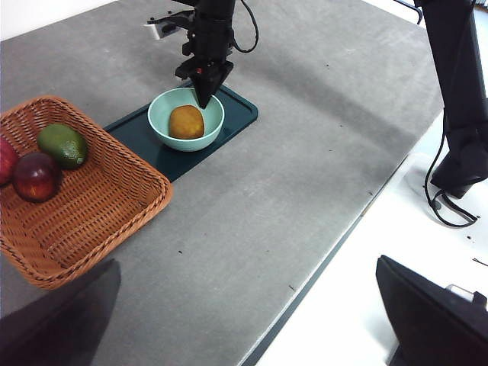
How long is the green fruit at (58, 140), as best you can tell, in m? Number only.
0.073

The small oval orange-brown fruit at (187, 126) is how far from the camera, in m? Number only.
0.560

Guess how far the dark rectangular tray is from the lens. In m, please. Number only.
0.604

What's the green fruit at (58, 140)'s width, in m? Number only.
0.048

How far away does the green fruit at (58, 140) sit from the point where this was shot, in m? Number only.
0.494

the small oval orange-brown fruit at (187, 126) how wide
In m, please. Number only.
0.055

